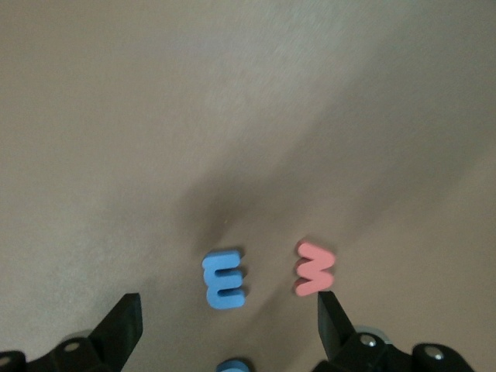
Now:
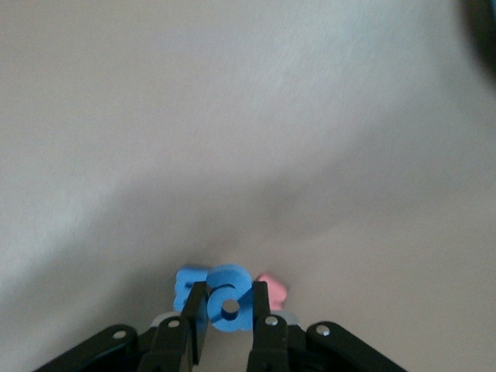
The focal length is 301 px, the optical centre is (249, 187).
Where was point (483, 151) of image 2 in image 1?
out of view
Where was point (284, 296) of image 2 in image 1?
[332, 262]
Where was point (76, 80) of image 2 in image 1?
[37, 61]
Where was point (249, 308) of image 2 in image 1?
moved
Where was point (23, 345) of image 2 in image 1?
out of view
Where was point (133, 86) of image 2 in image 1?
[105, 54]
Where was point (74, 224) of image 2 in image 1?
[73, 231]
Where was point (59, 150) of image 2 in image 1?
[36, 149]
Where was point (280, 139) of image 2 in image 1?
[288, 79]
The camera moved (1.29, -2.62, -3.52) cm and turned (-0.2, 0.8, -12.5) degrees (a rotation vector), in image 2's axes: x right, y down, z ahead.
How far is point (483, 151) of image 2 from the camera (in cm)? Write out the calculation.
In image 1: out of view, so can't triangulate
Depth by eye ≈ 22.8 cm
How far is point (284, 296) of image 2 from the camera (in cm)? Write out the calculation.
In image 1: (332, 262)
Lens distortion: small
Without the rotation = (332, 262) rotated by (0.2, -0.8, 12.5) degrees = (309, 276)
Parallax in x = 309 − 284 = 25 px
Pixels from centre = 309 − 249 = 60 px
Depth = (focal length × move right − pixels from centre × move ahead) ÷ parallax = (301 × 1.29 − 60 × (-3.52)) ÷ 25 = (388.29 − (-211.2)) ÷ 25 = 599.49 ÷ 25 = 24.0 cm
